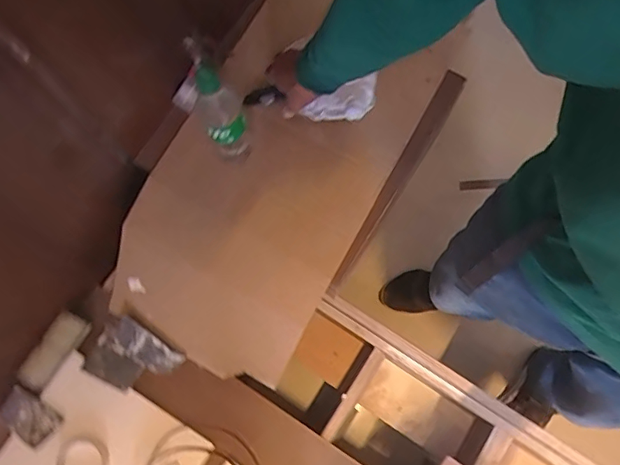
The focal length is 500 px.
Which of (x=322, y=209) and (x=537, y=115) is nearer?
(x=322, y=209)

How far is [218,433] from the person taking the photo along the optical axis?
94.2 centimetres

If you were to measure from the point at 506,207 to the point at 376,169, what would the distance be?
0.31 metres

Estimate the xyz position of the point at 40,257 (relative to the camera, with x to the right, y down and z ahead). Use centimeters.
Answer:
(-43.4, 4.0, 80.3)

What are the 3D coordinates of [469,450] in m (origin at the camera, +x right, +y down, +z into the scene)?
(0.335, 0.458, 1.051)

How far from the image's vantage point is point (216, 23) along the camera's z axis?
0.85m

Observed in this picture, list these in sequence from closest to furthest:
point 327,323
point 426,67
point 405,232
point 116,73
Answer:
point 116,73, point 426,67, point 327,323, point 405,232

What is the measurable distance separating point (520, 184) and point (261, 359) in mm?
519

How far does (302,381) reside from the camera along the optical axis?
4.043 feet

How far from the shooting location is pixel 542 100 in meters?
1.47

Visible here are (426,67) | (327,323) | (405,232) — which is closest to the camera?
(426,67)

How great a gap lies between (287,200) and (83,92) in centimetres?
35.4

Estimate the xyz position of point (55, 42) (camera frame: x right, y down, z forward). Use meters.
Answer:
(-0.296, -0.220, 0.580)

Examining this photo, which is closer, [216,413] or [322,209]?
[322,209]

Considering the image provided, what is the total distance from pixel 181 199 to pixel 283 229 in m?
0.18

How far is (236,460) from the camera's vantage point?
0.93m

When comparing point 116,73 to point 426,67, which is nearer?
point 116,73

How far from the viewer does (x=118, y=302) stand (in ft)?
2.97

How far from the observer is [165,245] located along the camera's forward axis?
2.784 feet

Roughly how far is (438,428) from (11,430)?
0.83 meters

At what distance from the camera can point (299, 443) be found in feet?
3.10

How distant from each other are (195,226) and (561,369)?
0.67 m

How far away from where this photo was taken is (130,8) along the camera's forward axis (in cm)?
80.5
